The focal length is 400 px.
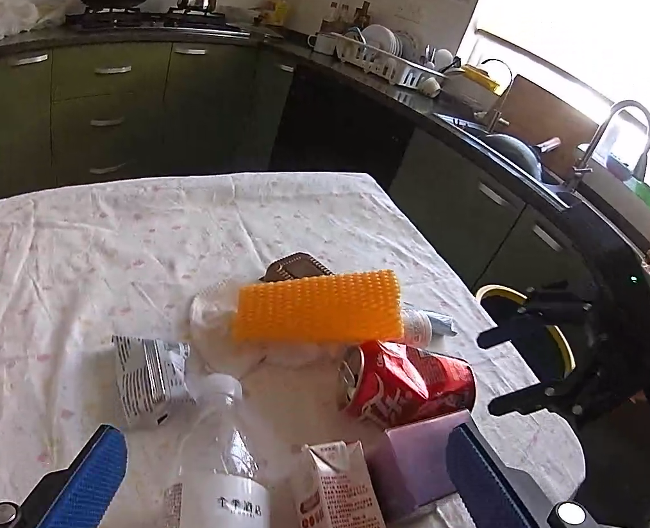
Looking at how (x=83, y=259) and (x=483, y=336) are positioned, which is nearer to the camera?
(x=483, y=336)

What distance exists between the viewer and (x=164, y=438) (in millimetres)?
244

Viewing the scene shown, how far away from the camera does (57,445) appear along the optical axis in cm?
20.6

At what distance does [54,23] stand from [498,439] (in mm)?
1952

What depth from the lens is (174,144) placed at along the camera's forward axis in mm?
1584

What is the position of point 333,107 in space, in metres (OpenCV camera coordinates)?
(0.041, -0.555, 1.321)

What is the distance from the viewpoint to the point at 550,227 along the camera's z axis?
869mm

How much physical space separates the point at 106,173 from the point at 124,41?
56.9cm

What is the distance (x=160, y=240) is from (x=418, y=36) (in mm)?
1653

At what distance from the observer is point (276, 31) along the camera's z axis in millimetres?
1783

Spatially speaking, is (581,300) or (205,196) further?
(205,196)

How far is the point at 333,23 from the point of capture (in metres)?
1.645

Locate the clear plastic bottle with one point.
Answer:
(221, 496)

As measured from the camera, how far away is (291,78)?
1.436 meters

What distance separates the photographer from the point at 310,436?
11.33 inches

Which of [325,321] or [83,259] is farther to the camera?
[83,259]

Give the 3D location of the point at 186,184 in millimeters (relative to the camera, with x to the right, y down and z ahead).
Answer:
(-170, -104, 471)

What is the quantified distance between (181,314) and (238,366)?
0.249ft
